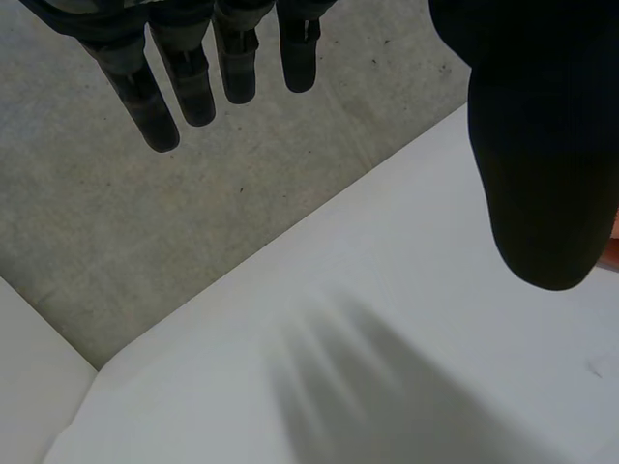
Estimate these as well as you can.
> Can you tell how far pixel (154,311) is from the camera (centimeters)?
61.8 centimeters.
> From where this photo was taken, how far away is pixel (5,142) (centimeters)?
52.5 centimeters.
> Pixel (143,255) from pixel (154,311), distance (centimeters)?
9.5 centimeters.
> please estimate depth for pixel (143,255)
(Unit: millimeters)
600 millimeters.
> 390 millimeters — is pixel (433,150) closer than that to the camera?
No.
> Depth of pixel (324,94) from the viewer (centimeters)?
62.9 centimeters.
